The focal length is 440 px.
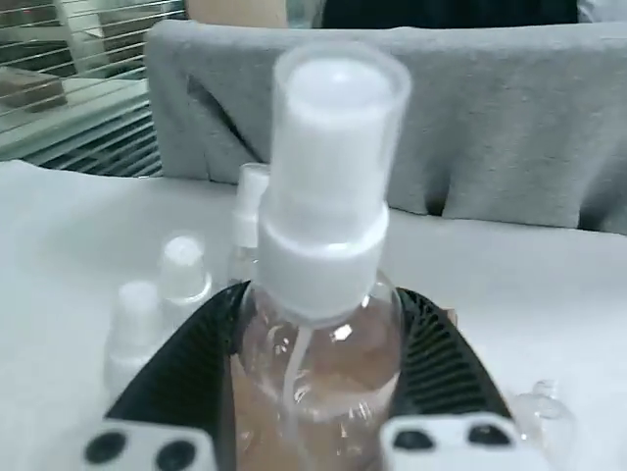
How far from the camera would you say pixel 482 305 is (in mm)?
354

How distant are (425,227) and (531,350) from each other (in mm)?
170

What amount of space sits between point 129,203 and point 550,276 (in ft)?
1.475

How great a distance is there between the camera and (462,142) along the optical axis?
14.41 inches

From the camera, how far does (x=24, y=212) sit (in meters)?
0.515

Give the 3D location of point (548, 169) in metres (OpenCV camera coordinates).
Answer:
(0.187, -0.055, 0.367)

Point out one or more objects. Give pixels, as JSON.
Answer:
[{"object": "capped bottle", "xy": [319, 362]}]

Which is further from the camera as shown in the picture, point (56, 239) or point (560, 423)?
point (56, 239)

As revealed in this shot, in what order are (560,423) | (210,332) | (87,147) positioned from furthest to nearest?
(87,147)
(560,423)
(210,332)

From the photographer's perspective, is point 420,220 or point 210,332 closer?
point 210,332

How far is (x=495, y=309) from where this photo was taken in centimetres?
35.0

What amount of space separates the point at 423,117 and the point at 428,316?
0.917ft

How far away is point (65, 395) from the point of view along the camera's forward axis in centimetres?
30.1

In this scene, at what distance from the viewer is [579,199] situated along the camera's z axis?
38.8cm

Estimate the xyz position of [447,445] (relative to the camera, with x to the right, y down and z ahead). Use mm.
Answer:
(21, 35, 73)

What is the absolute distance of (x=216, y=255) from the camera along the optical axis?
1.393 feet

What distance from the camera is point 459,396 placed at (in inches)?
3.44

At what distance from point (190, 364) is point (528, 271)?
0.359 metres
